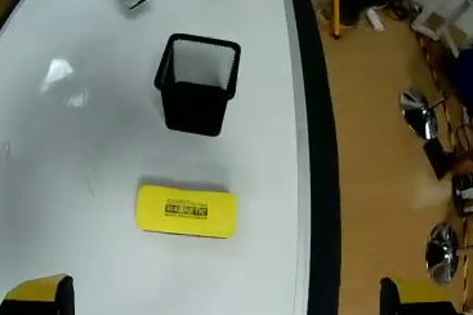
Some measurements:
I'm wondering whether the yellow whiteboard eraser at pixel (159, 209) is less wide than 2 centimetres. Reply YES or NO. NO
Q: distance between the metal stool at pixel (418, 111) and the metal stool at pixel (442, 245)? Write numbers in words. eighty-seven centimetres
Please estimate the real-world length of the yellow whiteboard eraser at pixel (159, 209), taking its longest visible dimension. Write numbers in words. eleven centimetres
